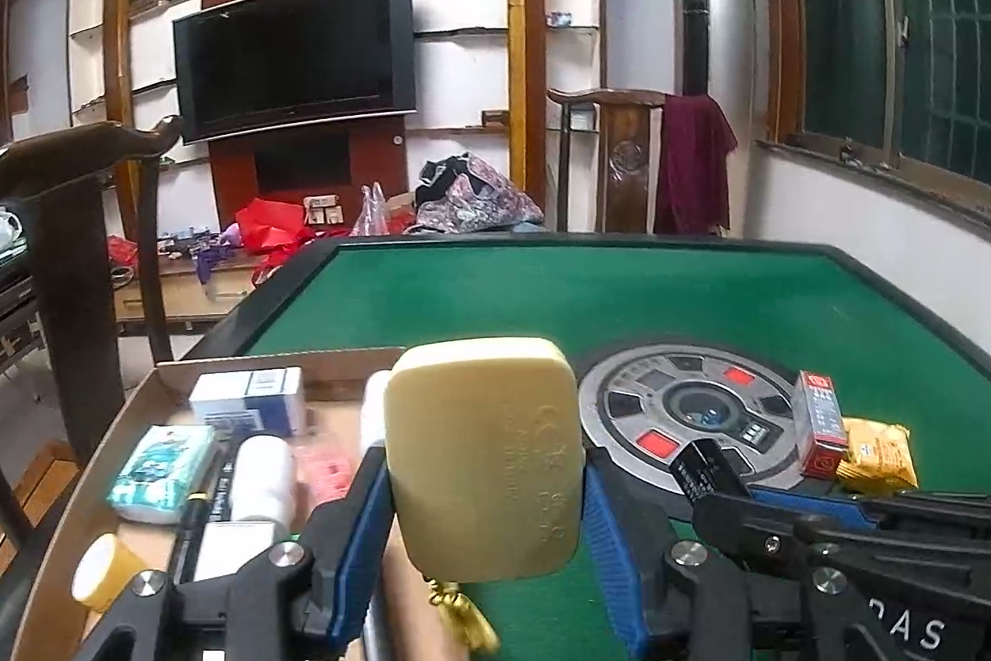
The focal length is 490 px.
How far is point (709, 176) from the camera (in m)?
1.176
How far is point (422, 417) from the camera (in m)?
0.106
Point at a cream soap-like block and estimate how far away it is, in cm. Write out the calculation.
Location: (484, 455)
Edges: (388, 470), (583, 450)
Span in pixels = √((583 − 388)² + (470 − 450)²) = 196 px
Physical span ≈ 4.5 cm
Distance from the camera = focal length × physical span ÷ span in pixels = 490 × 4.5 ÷ 196 = 11.2 cm
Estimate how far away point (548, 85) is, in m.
2.026
